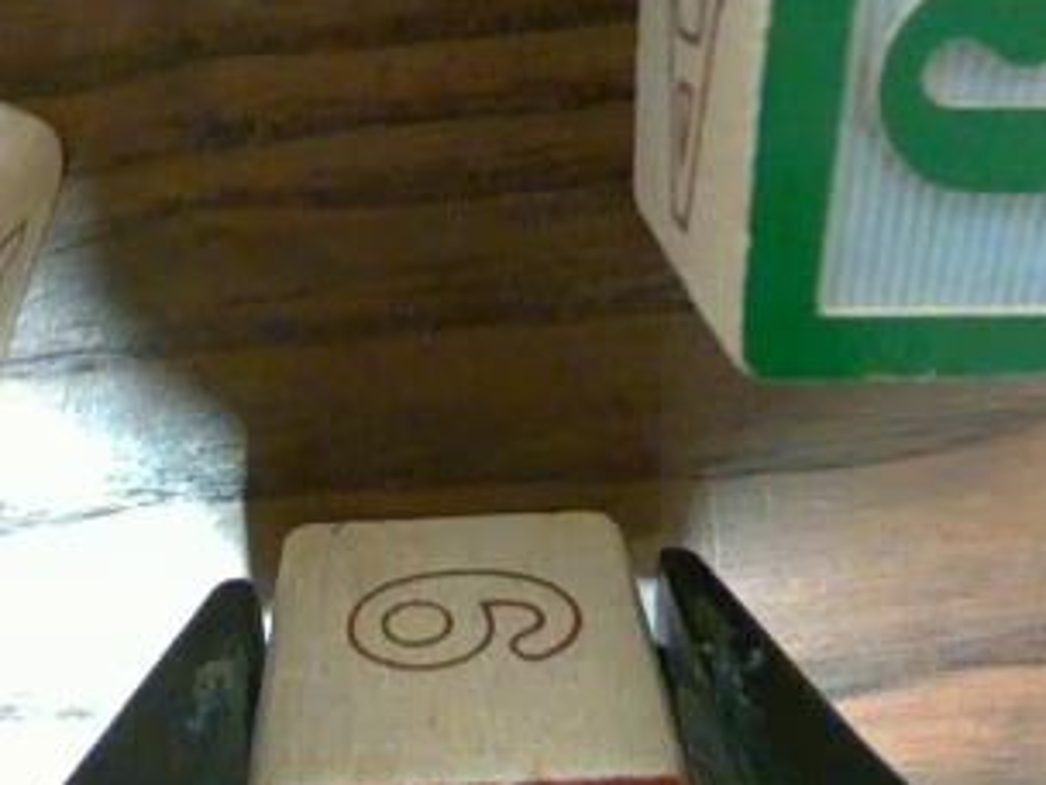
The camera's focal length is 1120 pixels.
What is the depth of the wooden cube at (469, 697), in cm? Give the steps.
Actual size ≈ 2.8 cm
Endpoints: (263, 697), (665, 697)
Size in pixels = 665 - 263 = 402 px
Distance from the camera = focal length * actual size / size in pixels = 1120 * 2.8 / 402 = 7.8 cm
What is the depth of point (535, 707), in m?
0.076
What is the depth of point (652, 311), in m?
0.094
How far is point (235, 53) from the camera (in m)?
0.085
